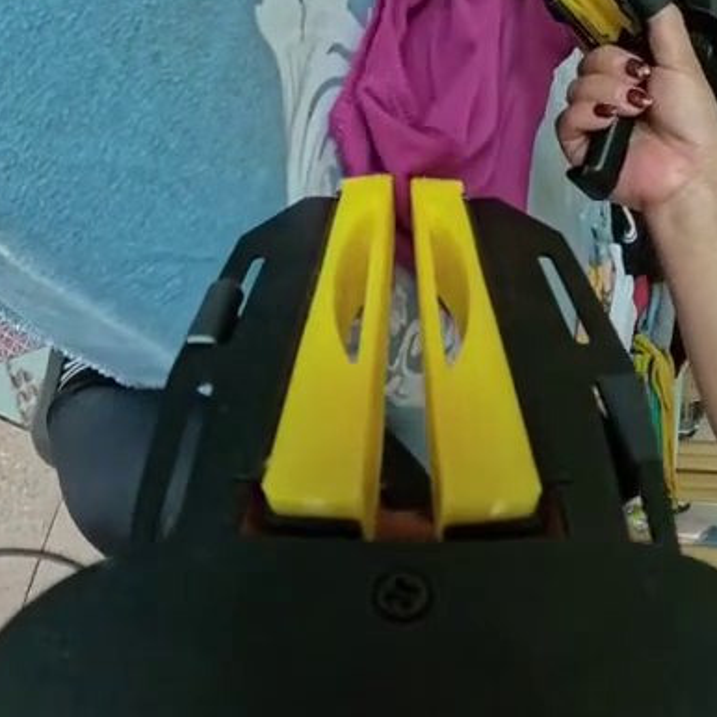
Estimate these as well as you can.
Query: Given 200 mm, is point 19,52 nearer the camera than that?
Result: yes
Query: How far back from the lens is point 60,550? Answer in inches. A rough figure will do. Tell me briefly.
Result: Measured from the camera, point 60,550 is 40 in away.
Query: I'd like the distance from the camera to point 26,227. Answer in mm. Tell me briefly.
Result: Relative to the camera, point 26,227 sits at a depth of 177 mm.
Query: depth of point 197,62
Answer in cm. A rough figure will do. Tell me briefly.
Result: Point 197,62 sits 18 cm from the camera.
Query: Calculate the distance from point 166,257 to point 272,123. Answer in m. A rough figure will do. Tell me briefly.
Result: Point 166,257 and point 272,123 are 0.08 m apart.
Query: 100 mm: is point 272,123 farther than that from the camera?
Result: yes
